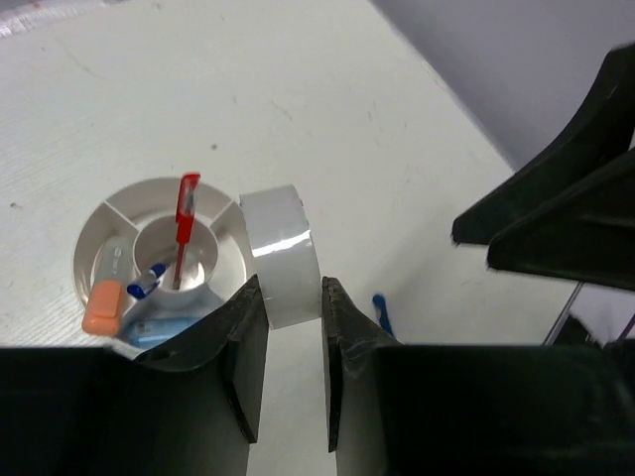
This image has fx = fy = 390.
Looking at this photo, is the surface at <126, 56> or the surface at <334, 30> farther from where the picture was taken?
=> the surface at <334, 30>
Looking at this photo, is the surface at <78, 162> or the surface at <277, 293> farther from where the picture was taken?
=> the surface at <78, 162>
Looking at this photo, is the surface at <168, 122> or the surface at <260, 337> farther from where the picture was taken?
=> the surface at <168, 122>
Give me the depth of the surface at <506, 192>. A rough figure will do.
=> 7 inches
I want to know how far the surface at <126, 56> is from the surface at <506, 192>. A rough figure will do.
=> 18 inches
